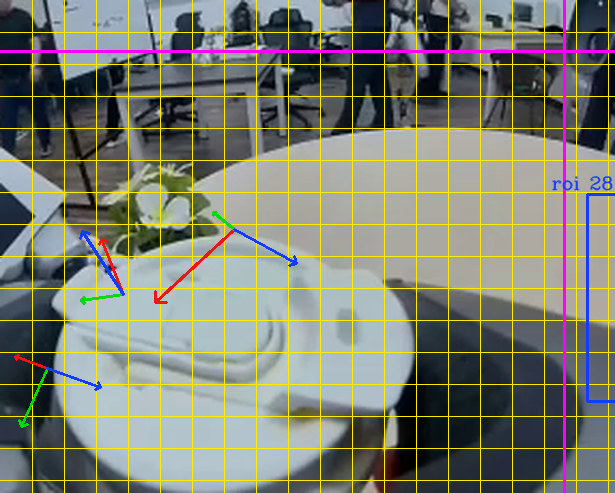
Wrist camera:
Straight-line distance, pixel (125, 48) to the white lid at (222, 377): 231 cm.
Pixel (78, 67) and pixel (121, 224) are 159 cm apart.
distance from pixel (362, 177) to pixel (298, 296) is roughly 49 cm
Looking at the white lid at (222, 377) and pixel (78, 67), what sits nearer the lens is the white lid at (222, 377).
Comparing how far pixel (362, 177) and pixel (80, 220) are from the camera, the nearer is pixel (362, 177).
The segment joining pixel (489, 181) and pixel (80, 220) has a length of 187 cm.
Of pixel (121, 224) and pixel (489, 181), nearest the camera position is pixel (121, 224).
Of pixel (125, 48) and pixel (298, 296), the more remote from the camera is pixel (125, 48).
